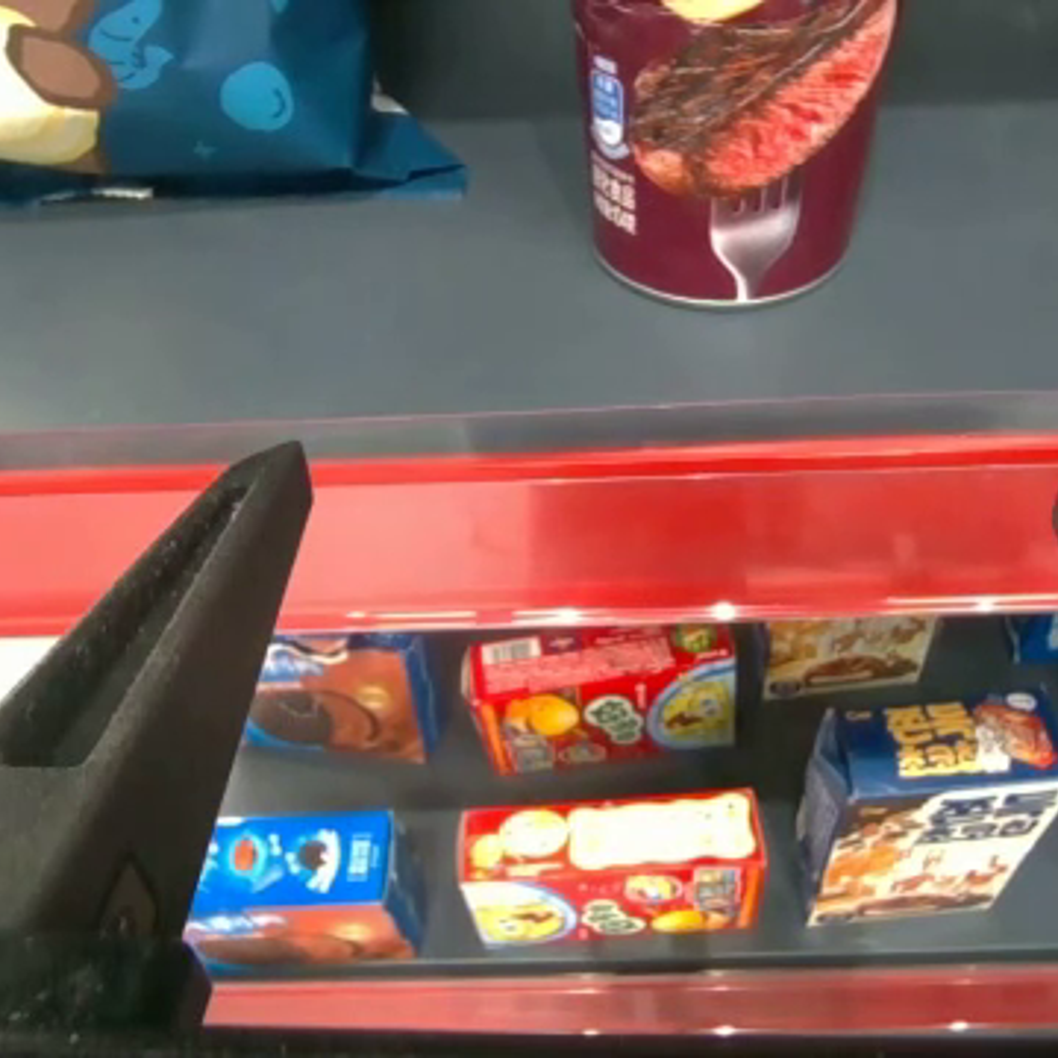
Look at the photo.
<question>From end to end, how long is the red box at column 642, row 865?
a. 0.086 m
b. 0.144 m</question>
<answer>b</answer>
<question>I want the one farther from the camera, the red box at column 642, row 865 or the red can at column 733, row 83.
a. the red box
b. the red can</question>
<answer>a</answer>
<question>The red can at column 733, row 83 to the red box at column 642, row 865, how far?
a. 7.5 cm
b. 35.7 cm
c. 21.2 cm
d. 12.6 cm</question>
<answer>b</answer>
